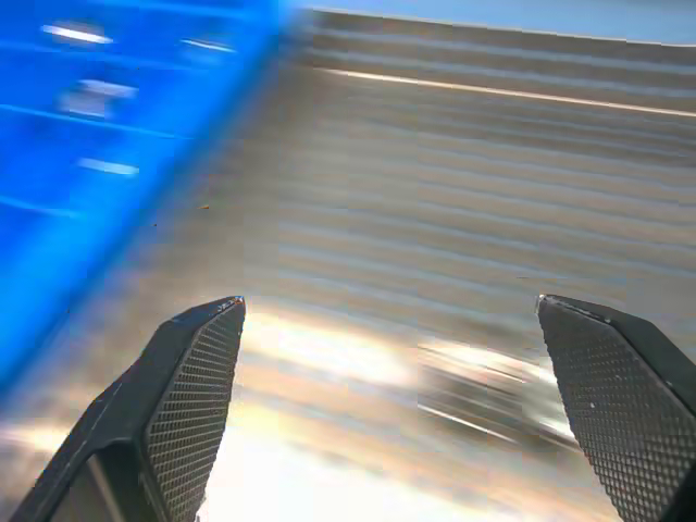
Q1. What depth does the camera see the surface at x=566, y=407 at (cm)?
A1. 9.1 cm.

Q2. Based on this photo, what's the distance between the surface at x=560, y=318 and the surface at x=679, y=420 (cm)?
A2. 3.3 cm.

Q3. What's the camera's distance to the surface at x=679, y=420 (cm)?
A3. 6.2 cm.

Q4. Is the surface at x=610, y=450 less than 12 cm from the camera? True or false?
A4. True.

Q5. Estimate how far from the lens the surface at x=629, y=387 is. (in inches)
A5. 2.8 in.

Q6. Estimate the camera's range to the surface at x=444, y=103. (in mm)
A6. 300 mm.

